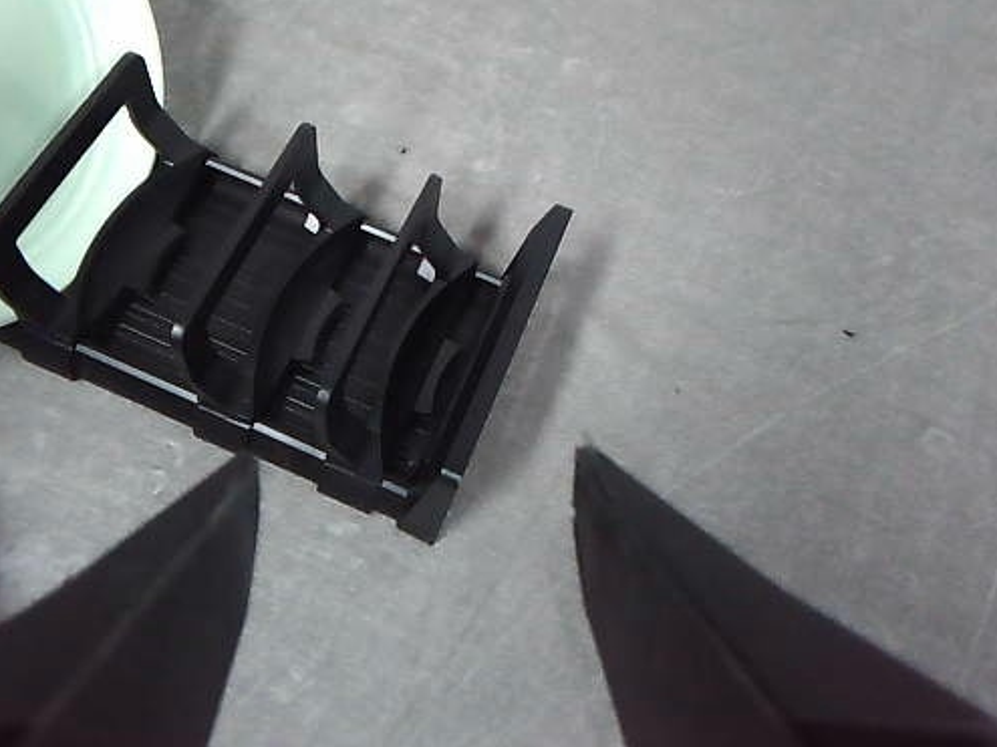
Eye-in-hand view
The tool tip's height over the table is 23.8 cm.
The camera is 35.9 cm above the table.
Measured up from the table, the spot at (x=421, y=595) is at 0.0 cm.
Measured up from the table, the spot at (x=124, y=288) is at 1.8 cm.
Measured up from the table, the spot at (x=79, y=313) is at 2.8 cm.
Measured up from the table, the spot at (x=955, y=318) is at 0.0 cm.
